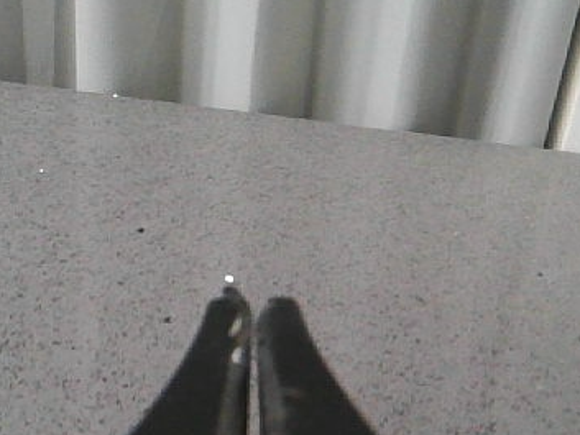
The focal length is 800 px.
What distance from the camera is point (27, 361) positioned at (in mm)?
408

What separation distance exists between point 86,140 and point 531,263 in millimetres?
343

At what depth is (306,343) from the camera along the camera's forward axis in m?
0.100

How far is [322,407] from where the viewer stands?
8.6 cm

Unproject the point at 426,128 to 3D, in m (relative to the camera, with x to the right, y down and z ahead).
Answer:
(0.123, -0.081, 0.731)

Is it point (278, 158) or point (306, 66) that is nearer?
point (278, 158)

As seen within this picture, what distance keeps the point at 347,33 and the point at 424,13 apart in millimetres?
69

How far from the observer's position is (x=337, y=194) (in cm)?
59.4

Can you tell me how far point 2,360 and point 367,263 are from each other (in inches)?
8.91

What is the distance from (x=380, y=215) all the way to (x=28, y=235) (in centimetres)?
23.9

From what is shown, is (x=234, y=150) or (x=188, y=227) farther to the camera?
(x=234, y=150)

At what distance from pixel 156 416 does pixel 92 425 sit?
314 millimetres

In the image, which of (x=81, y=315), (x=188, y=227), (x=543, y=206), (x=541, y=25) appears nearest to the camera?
(x=81, y=315)

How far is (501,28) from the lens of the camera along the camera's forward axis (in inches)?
26.65

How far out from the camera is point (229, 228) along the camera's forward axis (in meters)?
0.536

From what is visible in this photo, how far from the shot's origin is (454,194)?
2.011 feet

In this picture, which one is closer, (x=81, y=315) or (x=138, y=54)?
(x=81, y=315)

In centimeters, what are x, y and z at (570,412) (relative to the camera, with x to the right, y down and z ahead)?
(13.9, 9.6, 42.2)

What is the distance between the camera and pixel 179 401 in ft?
0.282

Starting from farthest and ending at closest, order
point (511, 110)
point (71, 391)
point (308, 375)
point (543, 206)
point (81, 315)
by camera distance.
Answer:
point (511, 110), point (543, 206), point (81, 315), point (71, 391), point (308, 375)

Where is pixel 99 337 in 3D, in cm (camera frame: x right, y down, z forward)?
(-10.1, 6.3, 43.0)

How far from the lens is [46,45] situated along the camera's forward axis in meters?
0.714

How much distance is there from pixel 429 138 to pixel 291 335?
618 mm
